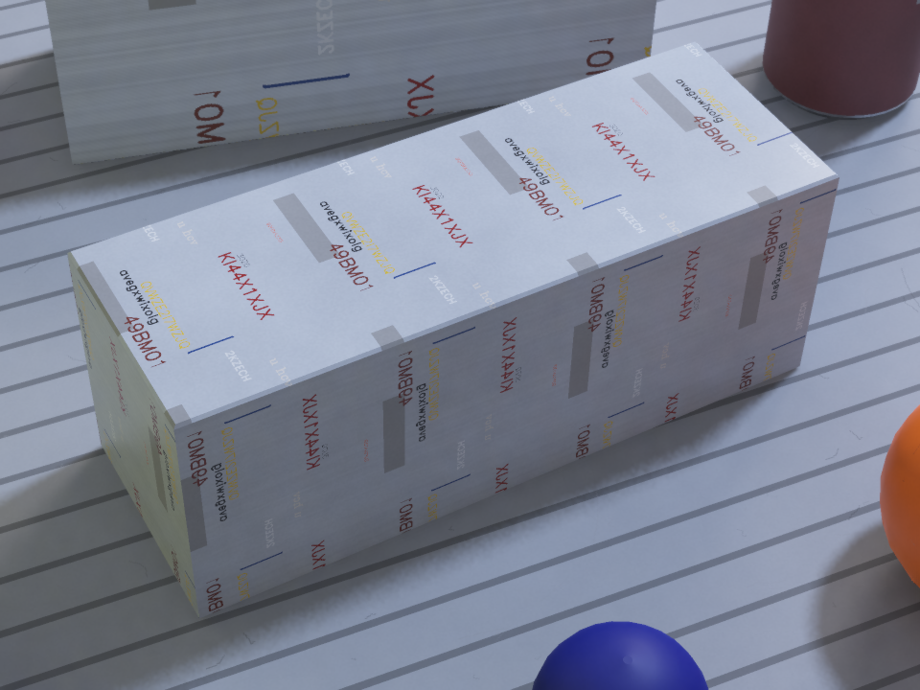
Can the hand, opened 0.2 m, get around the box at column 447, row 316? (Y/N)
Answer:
Y
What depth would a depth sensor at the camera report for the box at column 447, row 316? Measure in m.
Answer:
around 0.458 m
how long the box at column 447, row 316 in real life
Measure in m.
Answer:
around 0.208 m
